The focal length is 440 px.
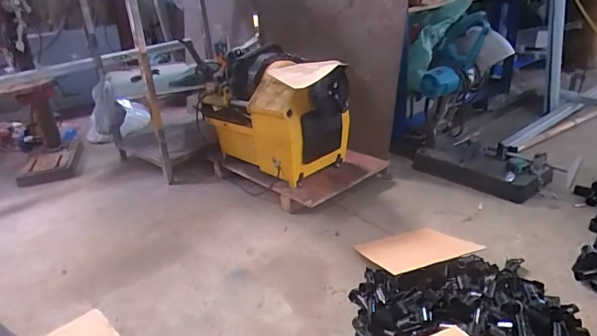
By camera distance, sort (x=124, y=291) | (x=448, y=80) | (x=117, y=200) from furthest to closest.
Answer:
1. (x=117, y=200)
2. (x=448, y=80)
3. (x=124, y=291)

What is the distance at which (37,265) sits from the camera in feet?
4.747

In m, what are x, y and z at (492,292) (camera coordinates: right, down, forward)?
(0.467, 0.301, 1.064)

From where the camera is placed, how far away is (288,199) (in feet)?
5.227

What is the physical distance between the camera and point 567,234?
4.305 ft

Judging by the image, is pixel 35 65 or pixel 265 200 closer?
pixel 265 200

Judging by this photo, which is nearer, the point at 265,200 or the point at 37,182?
the point at 265,200

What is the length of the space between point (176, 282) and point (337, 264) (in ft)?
1.544

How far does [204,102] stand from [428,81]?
86.9 centimetres

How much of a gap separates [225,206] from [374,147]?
0.652 m

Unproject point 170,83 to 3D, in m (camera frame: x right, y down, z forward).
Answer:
(-0.544, -0.359, 1.877)

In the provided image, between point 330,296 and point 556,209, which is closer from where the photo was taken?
point 330,296

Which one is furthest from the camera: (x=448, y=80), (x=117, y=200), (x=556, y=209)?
(x=117, y=200)

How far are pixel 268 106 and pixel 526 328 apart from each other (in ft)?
3.192

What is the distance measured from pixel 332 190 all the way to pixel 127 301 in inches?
29.47

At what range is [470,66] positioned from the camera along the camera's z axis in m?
1.633

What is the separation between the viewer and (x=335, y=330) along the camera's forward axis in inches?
42.02

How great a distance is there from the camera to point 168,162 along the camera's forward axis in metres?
1.891

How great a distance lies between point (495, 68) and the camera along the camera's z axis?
226.9 cm

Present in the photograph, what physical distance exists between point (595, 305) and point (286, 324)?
0.762 m

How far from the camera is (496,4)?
7.562ft

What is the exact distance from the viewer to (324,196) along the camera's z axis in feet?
5.111

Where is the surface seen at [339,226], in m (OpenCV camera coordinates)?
(0.139, 0.196, 1.476)
